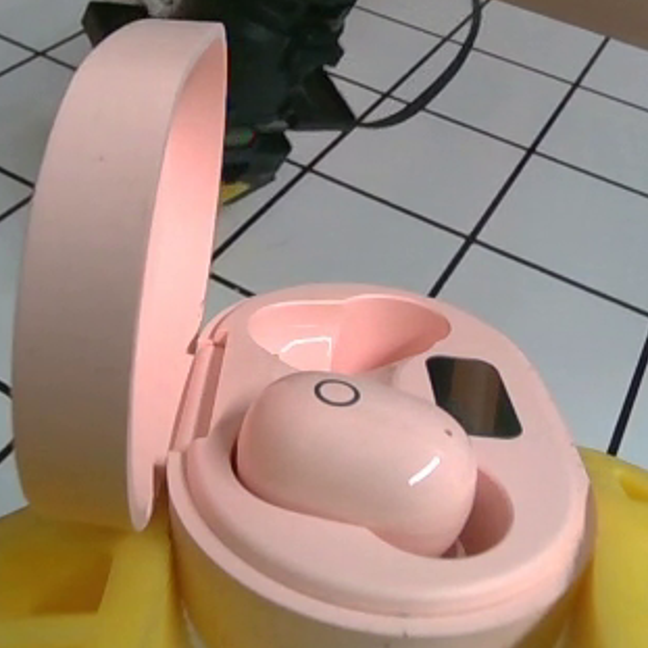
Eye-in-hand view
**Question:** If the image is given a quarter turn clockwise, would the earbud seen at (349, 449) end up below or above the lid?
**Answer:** Below

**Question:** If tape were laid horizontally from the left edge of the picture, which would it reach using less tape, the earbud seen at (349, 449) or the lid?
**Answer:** The lid

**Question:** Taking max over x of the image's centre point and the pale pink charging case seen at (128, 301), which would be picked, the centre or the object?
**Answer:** The centre

